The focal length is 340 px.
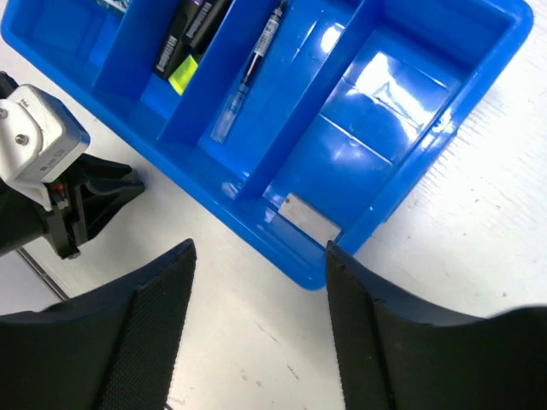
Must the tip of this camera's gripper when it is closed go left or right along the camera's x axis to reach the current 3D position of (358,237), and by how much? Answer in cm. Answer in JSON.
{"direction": "right", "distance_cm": 5.8}

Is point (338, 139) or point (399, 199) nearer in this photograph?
point (399, 199)

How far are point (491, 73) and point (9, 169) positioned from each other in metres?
0.267

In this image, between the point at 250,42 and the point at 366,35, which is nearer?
the point at 366,35

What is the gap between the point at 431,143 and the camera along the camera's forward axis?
188 millimetres

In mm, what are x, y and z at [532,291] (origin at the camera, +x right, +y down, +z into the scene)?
(196, 62, 250)

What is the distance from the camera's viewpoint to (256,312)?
12.91 inches

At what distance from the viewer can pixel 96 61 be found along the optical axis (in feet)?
1.155

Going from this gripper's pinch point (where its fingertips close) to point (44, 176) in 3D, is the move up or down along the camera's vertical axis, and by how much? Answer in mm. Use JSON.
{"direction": "up", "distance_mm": 37}

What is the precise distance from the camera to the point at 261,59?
0.294 m

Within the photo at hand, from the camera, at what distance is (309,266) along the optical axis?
228 millimetres

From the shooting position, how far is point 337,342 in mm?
123

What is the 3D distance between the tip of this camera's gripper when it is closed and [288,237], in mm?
109

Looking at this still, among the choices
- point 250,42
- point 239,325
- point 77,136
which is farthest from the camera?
point 239,325

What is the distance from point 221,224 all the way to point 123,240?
0.126m

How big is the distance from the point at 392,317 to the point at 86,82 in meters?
0.313

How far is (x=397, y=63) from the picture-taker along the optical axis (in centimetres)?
26.0

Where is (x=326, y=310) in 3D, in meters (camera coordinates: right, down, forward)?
(0.048, 0.091, 0.304)

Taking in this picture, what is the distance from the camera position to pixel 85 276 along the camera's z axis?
398 millimetres

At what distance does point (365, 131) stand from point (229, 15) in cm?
13.6

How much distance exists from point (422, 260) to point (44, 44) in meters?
0.387

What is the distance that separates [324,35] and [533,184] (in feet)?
0.648

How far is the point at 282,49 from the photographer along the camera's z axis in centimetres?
28.7

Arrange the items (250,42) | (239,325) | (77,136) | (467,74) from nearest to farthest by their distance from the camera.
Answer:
(77,136), (467,74), (250,42), (239,325)

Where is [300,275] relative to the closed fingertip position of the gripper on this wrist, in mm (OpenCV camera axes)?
(24, 26, 71)

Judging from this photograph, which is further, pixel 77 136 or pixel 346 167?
pixel 346 167

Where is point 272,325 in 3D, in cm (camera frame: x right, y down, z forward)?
(-0.1, 11.1, 32.4)
